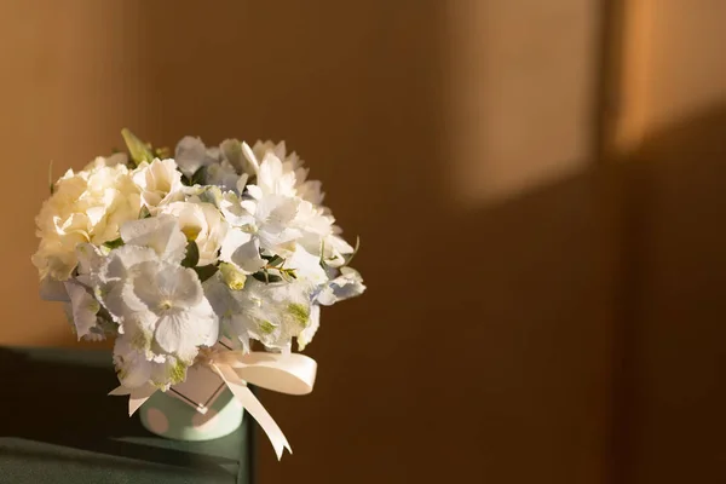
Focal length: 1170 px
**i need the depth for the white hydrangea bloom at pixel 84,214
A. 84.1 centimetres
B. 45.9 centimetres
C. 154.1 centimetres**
A

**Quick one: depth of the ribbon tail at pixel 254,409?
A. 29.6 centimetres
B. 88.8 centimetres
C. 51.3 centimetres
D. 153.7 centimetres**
B

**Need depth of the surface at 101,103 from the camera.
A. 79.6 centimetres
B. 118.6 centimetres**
B

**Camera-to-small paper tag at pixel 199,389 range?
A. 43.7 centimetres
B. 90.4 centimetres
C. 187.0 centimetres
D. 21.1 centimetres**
B

